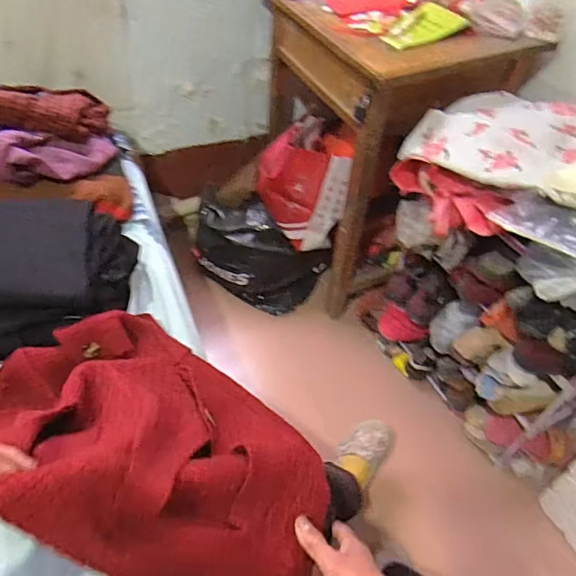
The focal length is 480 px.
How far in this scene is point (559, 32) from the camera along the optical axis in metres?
0.98

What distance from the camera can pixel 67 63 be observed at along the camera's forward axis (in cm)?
123.7

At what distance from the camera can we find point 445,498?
119.4cm

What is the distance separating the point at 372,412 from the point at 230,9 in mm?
1156

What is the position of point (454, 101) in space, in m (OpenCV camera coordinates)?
(0.359, -0.402, 1.032)

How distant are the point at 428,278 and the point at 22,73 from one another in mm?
1162

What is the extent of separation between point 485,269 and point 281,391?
658 mm

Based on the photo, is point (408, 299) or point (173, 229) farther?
point (173, 229)

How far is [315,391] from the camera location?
1334mm

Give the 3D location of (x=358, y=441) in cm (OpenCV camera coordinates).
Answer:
(15.3, 33.0, 105.4)

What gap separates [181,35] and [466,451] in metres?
1.32

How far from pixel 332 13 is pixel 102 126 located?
0.58 metres

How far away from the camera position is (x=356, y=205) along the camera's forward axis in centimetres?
115.8

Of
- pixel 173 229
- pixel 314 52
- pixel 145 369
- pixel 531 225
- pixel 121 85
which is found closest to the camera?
pixel 145 369

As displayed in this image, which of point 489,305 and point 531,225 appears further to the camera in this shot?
point 489,305

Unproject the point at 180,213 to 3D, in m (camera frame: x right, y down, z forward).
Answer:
(-0.355, -0.246, 1.583)

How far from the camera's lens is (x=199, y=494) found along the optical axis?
1.563ft

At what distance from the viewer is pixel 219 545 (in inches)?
18.54

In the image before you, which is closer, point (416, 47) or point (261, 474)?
point (261, 474)

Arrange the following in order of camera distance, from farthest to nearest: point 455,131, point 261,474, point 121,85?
point 121,85, point 455,131, point 261,474

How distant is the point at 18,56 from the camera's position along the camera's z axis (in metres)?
1.20

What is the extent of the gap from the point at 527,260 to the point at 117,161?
0.85 metres

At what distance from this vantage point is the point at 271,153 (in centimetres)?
126.1
